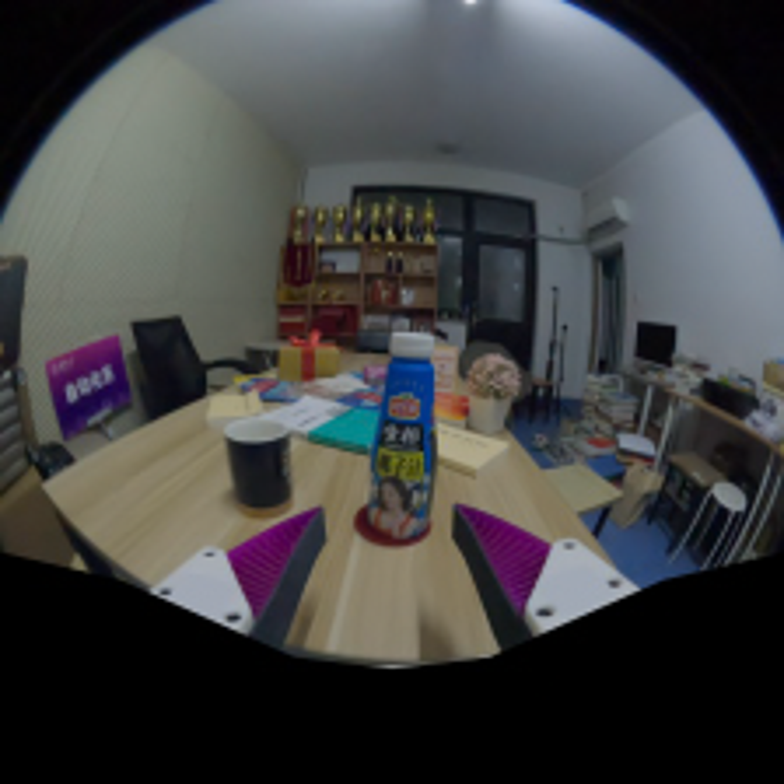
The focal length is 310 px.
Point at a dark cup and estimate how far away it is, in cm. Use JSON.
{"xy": [257, 463], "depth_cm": 30.6}
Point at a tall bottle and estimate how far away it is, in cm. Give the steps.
Pixel: (407, 446)
Edge pixels: (377, 433), (436, 437)
Span in the image = √((436 - 377)² + (437 - 433)²) = 59 px
Physical span ≈ 5.8 cm
Distance = focal length × physical span / span in the image = 310 × 5.8 / 59 = 30.5 cm
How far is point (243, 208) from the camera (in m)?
2.177
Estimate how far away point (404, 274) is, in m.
3.318
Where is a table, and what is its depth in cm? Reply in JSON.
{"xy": [159, 491], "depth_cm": 31.5}
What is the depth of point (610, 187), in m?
2.226
